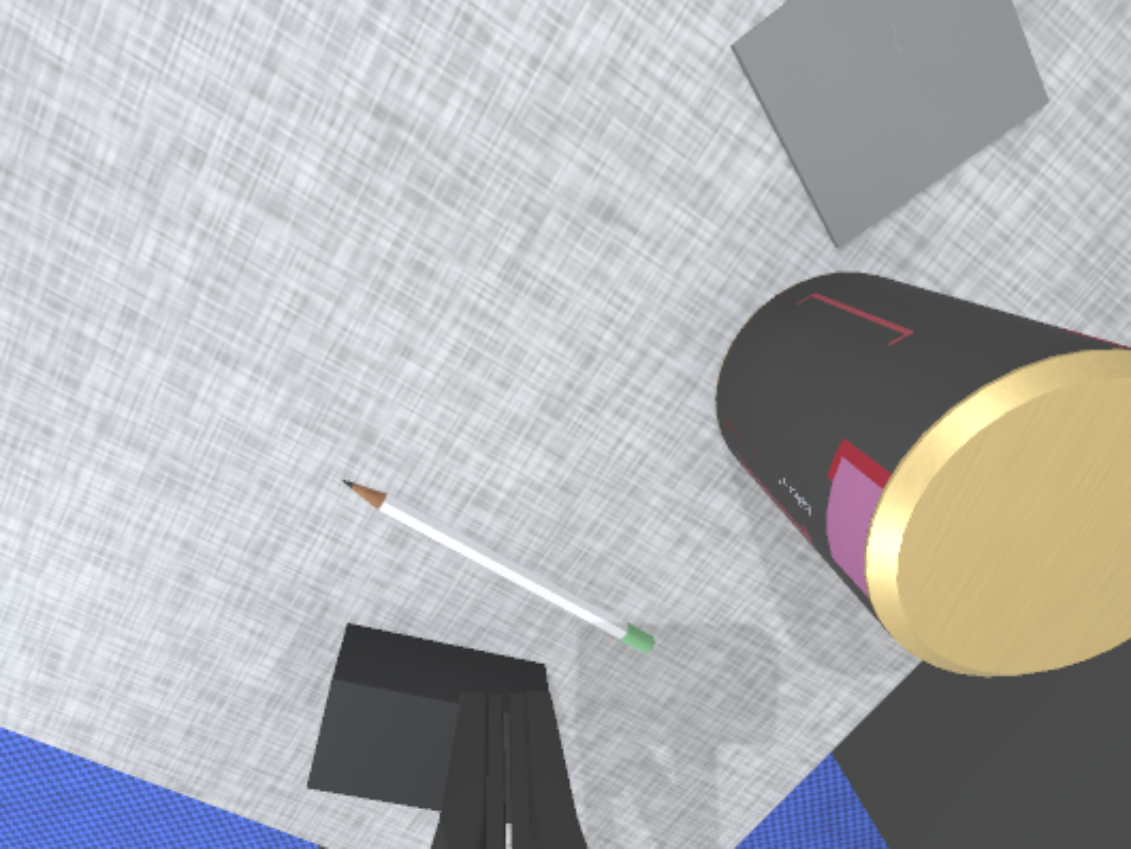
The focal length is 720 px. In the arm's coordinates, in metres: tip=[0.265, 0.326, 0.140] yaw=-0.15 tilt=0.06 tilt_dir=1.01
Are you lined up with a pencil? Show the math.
Pencil: at (504, 566)
Going straight down, the gripper lands at: (491, 446)
Error right in the picture ≈ 0.003 m
Error up in the picture ≈ -0.043 m
Picture right, in the arm's axes = (cos(yaw), sin(yaw)) = (cos(-0.15), sin(-0.15)) = (0.989, -0.149)
Picture up, in the arm's axes = (-sin(yaw), cos(yaw)) = (0.149, 0.989)
Move = error right * picture right + error up * picture up = 0.003 * (0.989, -0.149) + (-0.043) * (0.149, 0.989) = (-0.003, -0.043) m
New position = tip + move = (0.265, 0.326) + (-0.003, -0.043) = (0.262, 0.283) m
Distance to move = sqrt((-0.003)^2 + (-0.043)^2) = 0.043 m
Lined up (within 0.02 m)? 0.043 >= 0.02, so no
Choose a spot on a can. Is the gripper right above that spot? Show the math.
Can: at (967, 468)
Going straight down, the gripper lands at: (491, 446)
Error right in the picture ≈ 0.088 m
Error up in the picture ≈ 0.036 m (measured parallel to the ground, though from here the point appears below the landing spot)
Picture right, in the arm's axes = (cos(yaw), sin(yaw)) = (cos(-0.15), sin(-0.15)) = (0.989, -0.149)
Picture up, in the arm's axes = (-sin(yaw), cos(yaw)) = (0.149, 0.989)
Move = error right * picture right + error up * picture up = 0.088 * (0.989, -0.149) + 0.036 * (0.149, 0.989) = (0.092, 0.022) m
New position = tip + move = (0.265, 0.326) + (0.092, 0.022) = (0.357, 0.348) m
Distance to move = sqrt(0.092^2 + 0.022^2) = 0.095 m
Lined up (within 0.02 m)? 0.095 >= 0.02, so no
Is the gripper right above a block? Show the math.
Block: at (406, 713)
Going straight down, the gripper lands at: (491, 446)
Error right in the picture ≈ -0.033 m
Error up in the picture ≈ -0.086 m
Picture right, in the arm's axes = (cos(yaw), sin(yaw)) = (cos(-0.15), sin(-0.15)) = (0.989, -0.149)
Picture up, in the arm's axes = (-sin(yaw), cos(yaw)) = (0.149, 0.989)
Move = error right * picture right + error up * picture up = -0.033 * (0.989, -0.149) + (-0.086) * (0.149, 0.989) = (-0.045, -0.080) m
New position = tip + move = (0.265, 0.326) + (-0.045, -0.080) = (0.220, 0.246) m
Distance to move = sqrt((-0.045)^2 + (-0.080)^2) = 0.092 m
Lined up (within 0.02 m)? 0.092 >= 0.02, so no
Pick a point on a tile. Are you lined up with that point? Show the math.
Tile: at (888, 84)
Going straight down, the gripper lands at: (491, 446)
Error right in the picture ≈ 0.114 m
Error up in the picture ≈ 0.108 m
Picture right, in the arm's axes = (cos(yaw), sin(yaw)) = (cos(-0.15), sin(-0.15)) = (0.989, -0.149)
Picture up, in the arm's axes = (-sin(yaw), cos(yaw)) = (0.149, 0.989)
Move = error right * picture right + error up * picture up = 0.114 * (0.989, -0.149) + 0.108 * (0.149, 0.989) = (0.129, 0.090) m
New position = tip + move = (0.265, 0.326) + (0.129, 0.090) = (0.394, 0.416) m
Distance to move = sqrt(0.129^2 + 0.090^2) = 0.157 m
Lined up (within 0.02 m)? 0.157 >= 0.02, so no
